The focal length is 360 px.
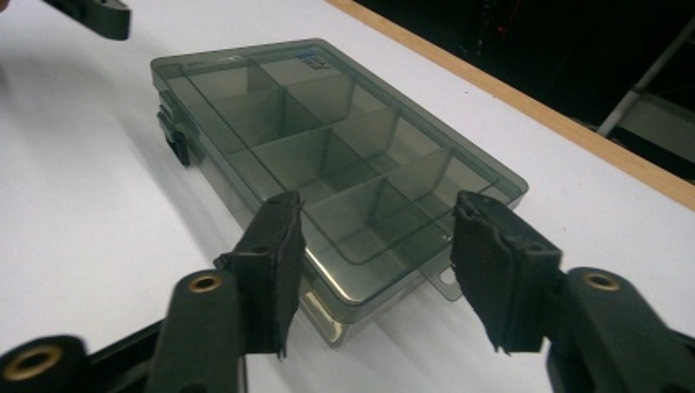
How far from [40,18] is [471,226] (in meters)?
0.42

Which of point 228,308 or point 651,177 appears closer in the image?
point 228,308

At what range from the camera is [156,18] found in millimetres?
363

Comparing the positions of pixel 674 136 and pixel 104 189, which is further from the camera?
pixel 674 136

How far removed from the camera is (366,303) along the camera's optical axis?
0.426 ft

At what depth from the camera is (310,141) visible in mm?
205

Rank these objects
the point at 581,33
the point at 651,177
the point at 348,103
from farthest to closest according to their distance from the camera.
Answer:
1. the point at 581,33
2. the point at 651,177
3. the point at 348,103

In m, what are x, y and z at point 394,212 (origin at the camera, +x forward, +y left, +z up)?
(0.172, -0.023, -0.008)

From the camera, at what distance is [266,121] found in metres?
0.24

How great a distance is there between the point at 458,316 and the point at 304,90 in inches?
6.69

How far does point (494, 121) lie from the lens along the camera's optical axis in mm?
336

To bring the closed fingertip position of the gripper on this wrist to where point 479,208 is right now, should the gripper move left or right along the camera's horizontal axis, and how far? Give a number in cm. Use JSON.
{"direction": "right", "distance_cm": 2.4}

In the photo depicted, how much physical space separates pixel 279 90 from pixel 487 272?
186 millimetres

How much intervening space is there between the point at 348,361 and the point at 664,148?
1.72 metres

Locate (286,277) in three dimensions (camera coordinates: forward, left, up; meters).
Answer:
(0.077, 0.013, -0.017)

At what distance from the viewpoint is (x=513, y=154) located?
0.30 meters

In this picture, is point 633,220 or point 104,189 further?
point 633,220

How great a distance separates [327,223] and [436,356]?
0.08 m

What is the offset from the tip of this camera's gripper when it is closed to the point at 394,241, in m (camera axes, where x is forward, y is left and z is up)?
(0.041, -0.012, -0.013)

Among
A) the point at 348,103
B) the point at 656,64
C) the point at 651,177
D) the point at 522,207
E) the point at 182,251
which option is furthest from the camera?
the point at 656,64

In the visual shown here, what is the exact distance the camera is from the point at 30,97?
24.2 cm

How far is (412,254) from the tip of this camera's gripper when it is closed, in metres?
0.05

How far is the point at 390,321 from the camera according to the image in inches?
6.93

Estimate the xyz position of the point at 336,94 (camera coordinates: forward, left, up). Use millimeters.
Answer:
(266, 7, 76)

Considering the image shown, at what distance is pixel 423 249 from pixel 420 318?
0.156 ft

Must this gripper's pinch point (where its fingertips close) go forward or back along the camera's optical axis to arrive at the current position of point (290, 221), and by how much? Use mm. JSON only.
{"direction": "back", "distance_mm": 29}

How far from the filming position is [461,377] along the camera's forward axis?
0.16 metres
